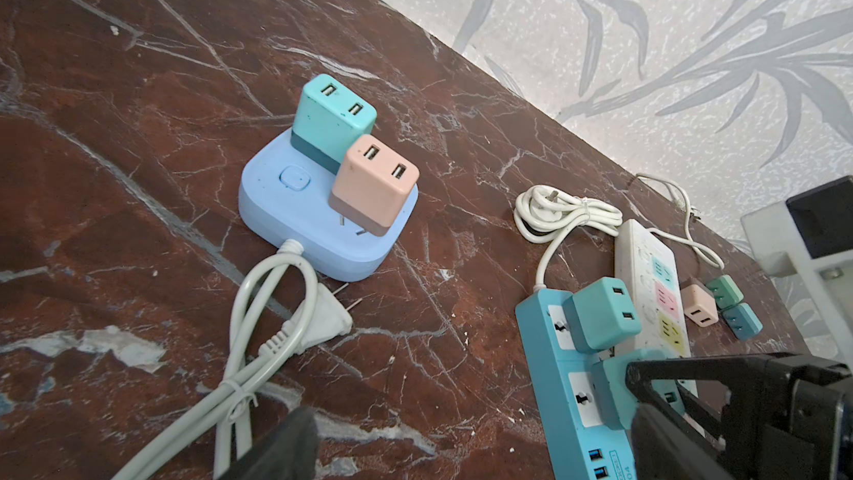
(1) If the blue power strip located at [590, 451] drifted to the right in the image, would it gain clearance from the teal plug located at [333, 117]?
Solution: yes
(2) When laying out callouts, which side of the blue power strip, right or left, is farther from the gripper?
Solution: right
